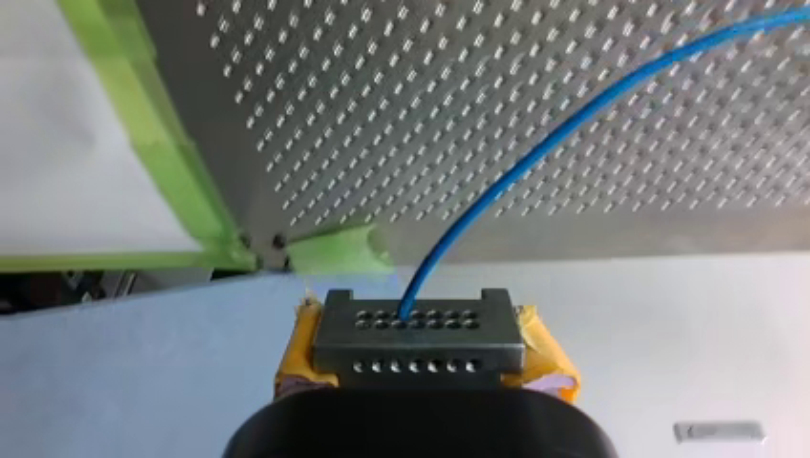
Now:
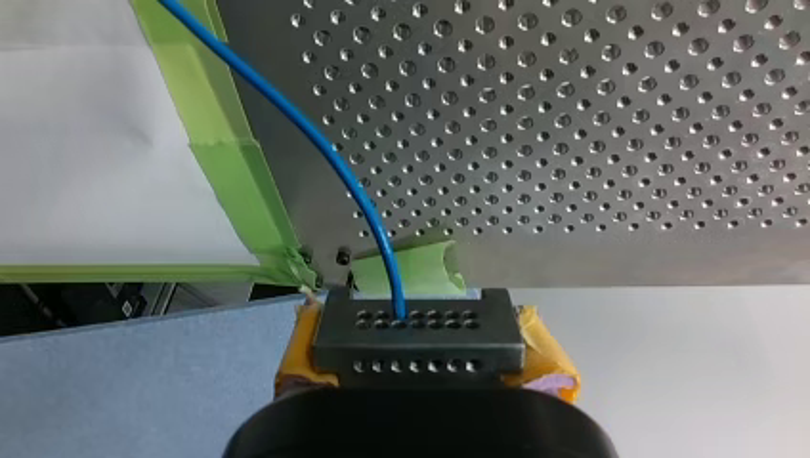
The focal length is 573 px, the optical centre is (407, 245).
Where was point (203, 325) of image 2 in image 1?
[154, 308]
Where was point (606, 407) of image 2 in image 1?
hidden
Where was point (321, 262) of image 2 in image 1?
[259, 246]
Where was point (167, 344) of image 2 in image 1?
[121, 327]
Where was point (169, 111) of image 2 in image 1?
[108, 116]
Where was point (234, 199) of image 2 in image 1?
[174, 192]
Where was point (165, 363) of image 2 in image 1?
[120, 345]
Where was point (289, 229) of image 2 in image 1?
[228, 218]
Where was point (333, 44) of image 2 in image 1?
[251, 57]
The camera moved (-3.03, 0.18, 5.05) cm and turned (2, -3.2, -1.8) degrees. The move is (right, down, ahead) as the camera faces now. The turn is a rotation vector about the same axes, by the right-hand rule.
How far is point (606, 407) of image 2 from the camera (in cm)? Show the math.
Same point in image 1: hidden, so can't triangulate
Estimated depth ≈ 81.8 cm
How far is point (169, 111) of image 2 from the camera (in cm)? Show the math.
Same point in image 1: (108, 116)
Lens distortion: small
With the camera's turn undone = (108, 116) rotated by (-2, 3.2, 1.8) degrees = (153, 131)
Shift in y = 131 − 111 = 20 px
Pixels from centre = 131 − 245 = -114 px
Depth = (focal length × move down − pixels from centre × move ahead) / shift = (573 × 0.18 − (-114) × 5.05) / 20 = (103.14 − (-575.7)) / 20 = 678.84 / 20 = 33.9 cm
